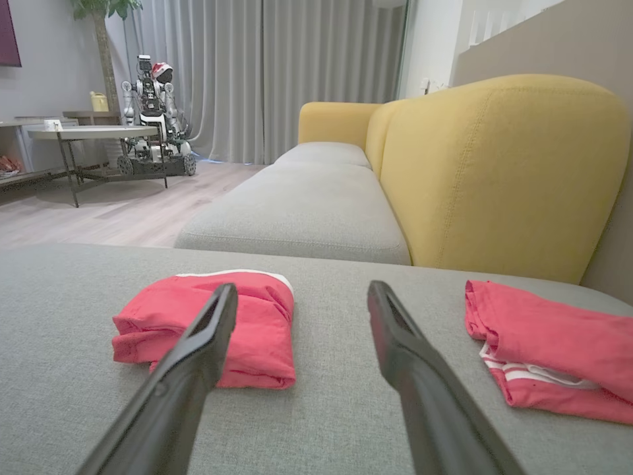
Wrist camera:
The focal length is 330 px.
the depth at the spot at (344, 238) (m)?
0.745 m
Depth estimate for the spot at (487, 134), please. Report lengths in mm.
578 mm
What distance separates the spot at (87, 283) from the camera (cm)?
42.2 cm
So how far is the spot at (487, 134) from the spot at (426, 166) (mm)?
191 mm
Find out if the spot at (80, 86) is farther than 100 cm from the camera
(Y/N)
Y
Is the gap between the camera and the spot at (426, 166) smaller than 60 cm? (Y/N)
N
